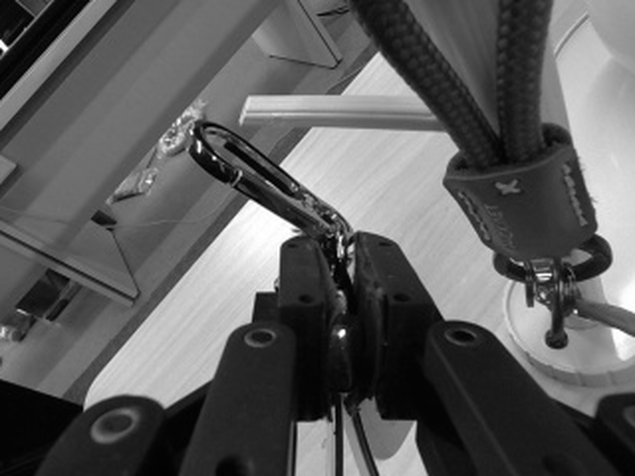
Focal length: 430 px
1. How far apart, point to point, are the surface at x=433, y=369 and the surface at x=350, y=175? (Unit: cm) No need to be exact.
26 centimetres
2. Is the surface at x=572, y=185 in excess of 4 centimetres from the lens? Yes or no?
yes
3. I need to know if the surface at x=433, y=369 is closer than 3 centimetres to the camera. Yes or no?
no
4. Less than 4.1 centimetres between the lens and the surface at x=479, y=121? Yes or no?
no
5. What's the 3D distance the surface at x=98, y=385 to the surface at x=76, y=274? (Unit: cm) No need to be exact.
122 centimetres
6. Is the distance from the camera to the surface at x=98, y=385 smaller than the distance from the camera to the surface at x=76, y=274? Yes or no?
yes
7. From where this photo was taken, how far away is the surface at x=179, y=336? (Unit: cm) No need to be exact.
33 centimetres
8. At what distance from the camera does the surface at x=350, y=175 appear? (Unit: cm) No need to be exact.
32 centimetres
